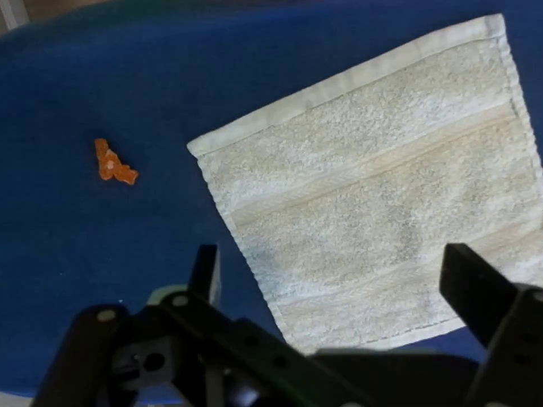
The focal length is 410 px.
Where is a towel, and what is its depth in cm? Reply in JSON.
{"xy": [388, 203], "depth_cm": 32.2}
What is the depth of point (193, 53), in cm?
29.7
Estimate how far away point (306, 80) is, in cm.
30.1
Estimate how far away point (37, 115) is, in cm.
31.4
